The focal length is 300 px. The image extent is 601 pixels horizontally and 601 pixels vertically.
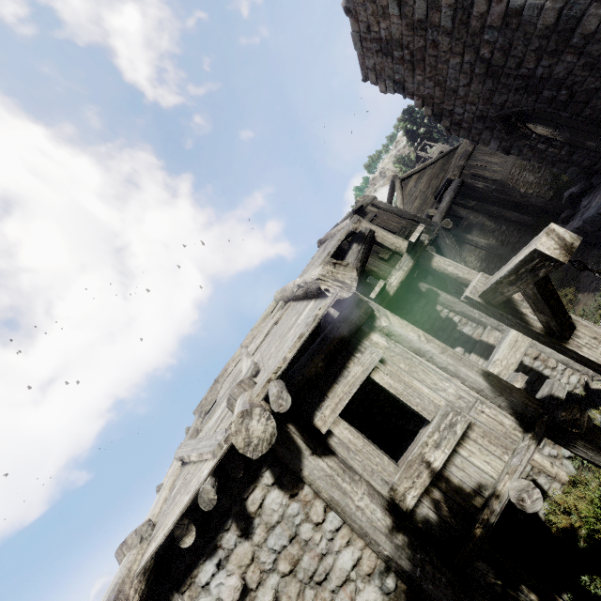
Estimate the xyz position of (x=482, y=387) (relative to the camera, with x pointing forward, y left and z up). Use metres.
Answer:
(3.86, -2.33, -1.12)

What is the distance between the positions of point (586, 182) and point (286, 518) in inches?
599

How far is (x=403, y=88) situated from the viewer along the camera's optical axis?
39.2ft

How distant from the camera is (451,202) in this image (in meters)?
15.9

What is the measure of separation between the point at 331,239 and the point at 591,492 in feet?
26.5

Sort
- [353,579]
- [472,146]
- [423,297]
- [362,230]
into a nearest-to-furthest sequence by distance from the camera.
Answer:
1. [353,579]
2. [362,230]
3. [423,297]
4. [472,146]

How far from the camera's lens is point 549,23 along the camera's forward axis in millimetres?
7207

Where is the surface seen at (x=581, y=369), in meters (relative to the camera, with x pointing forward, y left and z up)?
(7.54, -7.06, -1.73)

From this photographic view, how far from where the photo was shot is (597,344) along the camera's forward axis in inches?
106

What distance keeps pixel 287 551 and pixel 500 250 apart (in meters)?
17.7

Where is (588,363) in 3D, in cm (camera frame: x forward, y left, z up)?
(279, -267, -59)

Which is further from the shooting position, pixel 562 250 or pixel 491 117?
pixel 491 117

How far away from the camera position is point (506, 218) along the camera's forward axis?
661 inches

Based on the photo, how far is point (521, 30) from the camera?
305 inches

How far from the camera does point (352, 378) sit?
4.25m

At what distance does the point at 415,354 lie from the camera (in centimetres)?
423

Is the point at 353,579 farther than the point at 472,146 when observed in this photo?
No

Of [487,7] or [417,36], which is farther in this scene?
[417,36]

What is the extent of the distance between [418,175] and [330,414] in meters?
19.0

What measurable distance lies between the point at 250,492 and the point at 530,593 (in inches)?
172

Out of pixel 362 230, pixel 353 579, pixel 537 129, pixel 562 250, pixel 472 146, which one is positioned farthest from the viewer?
pixel 472 146

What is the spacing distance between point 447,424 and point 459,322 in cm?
565

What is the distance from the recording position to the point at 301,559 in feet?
12.1
